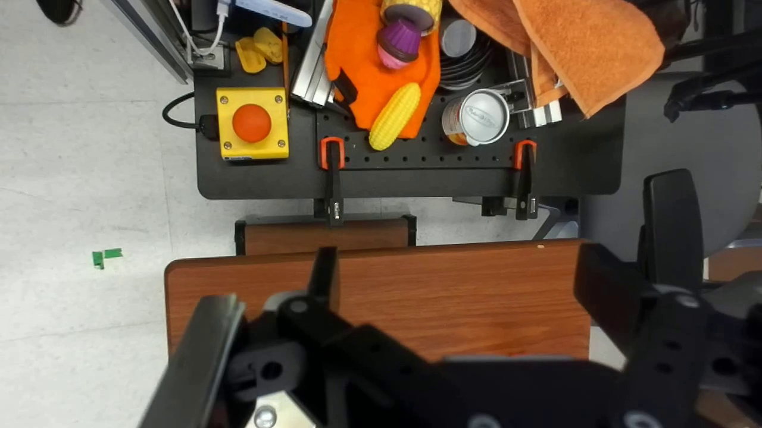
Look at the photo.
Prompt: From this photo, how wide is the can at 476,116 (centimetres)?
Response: It measures about 8.5 centimetres.

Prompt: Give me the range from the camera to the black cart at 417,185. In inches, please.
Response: Depth: 23.2 inches.

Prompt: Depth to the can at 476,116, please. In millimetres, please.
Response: Close to 529 millimetres.

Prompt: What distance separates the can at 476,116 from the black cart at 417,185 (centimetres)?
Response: I get 12.0 centimetres.

